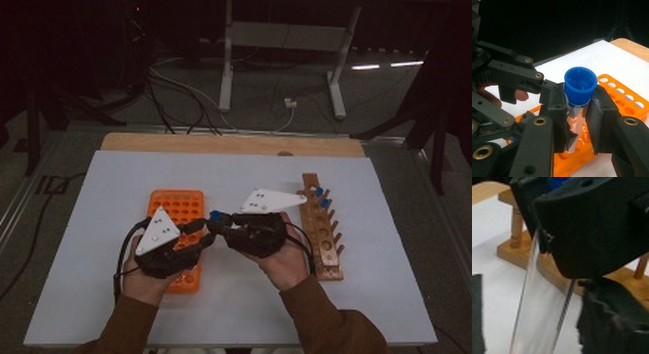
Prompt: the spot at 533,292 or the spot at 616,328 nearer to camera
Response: Of the spot at 533,292 and the spot at 616,328, the camera is closer to the spot at 616,328.

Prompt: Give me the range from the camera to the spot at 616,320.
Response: The distance from the camera to the spot at 616,320 is 7.8 centimetres.

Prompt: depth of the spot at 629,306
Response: In camera coordinates, the spot at 629,306 has a depth of 8.4 centimetres.

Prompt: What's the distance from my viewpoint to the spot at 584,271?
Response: From the lens, the spot at 584,271 is about 8.5 centimetres away.

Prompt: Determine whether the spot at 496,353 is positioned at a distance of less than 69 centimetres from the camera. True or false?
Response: True.

